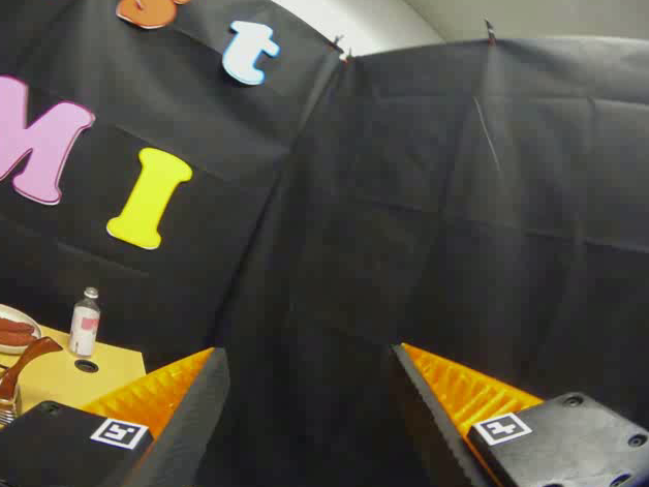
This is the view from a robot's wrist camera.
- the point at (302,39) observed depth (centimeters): 100.5
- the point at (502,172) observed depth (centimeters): 64.5
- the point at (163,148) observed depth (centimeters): 81.5
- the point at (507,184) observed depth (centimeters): 63.2
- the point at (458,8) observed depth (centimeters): 134.3
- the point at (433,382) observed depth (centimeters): 11.3
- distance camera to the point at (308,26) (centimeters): 100.7
